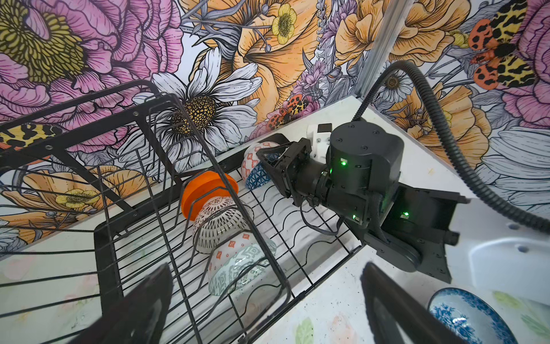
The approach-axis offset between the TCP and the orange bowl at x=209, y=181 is 23.6 cm.
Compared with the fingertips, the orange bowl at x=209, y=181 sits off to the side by 10.1 cm to the left.
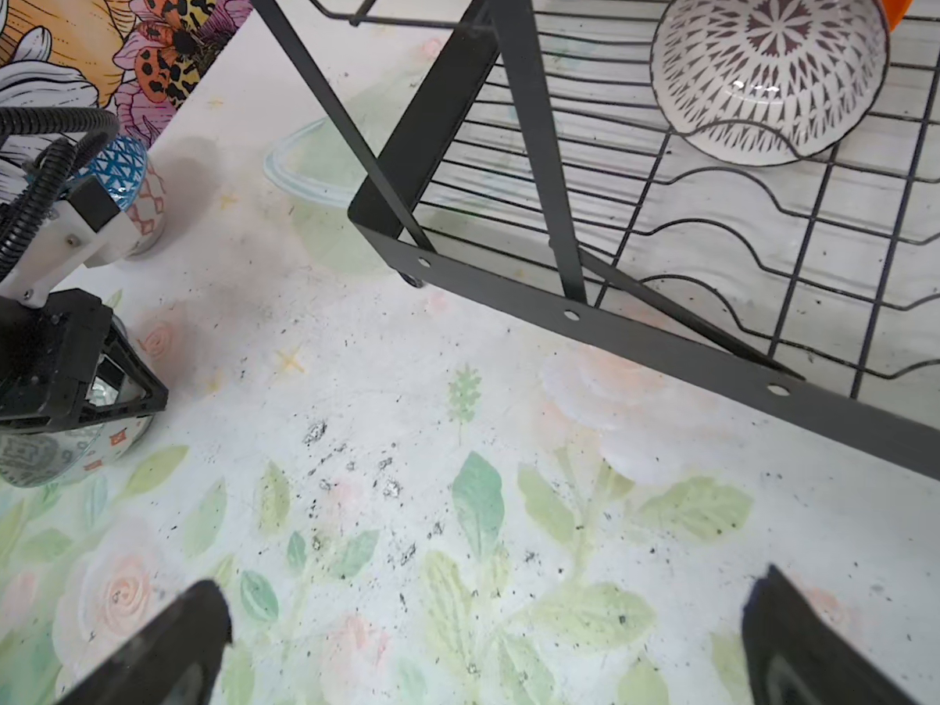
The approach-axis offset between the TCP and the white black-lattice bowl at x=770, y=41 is 27.2 cm.
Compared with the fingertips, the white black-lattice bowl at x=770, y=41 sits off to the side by 17.1 cm to the right.
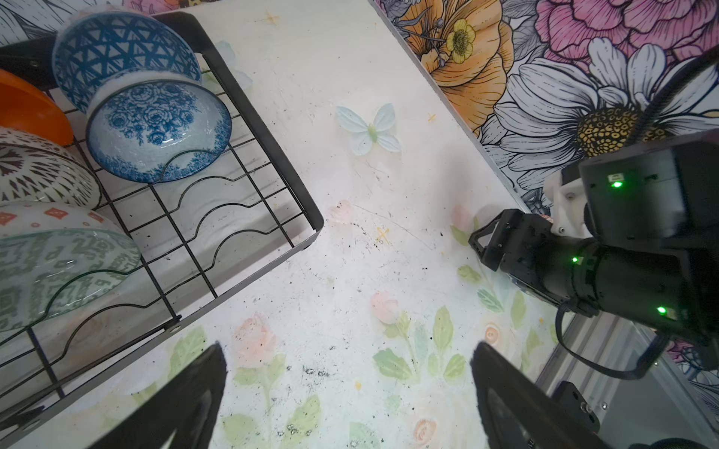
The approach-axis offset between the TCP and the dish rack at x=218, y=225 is 20.0 cm.
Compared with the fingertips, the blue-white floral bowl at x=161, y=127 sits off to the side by 20.3 cm to the left.
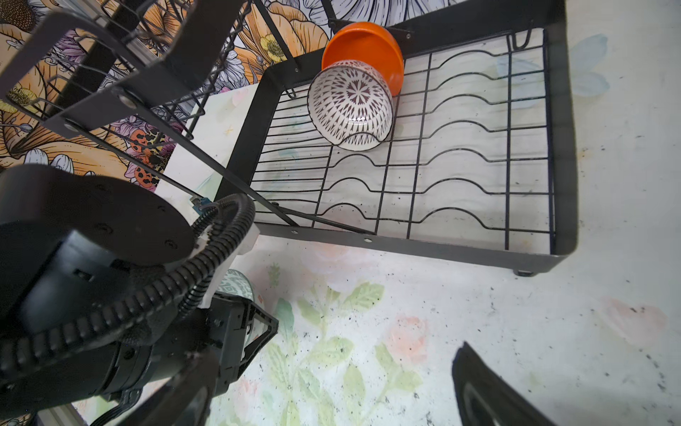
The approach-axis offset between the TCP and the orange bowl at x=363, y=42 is 30.0 cm.
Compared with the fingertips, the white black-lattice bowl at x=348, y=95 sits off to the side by 2.5 cm to the right.
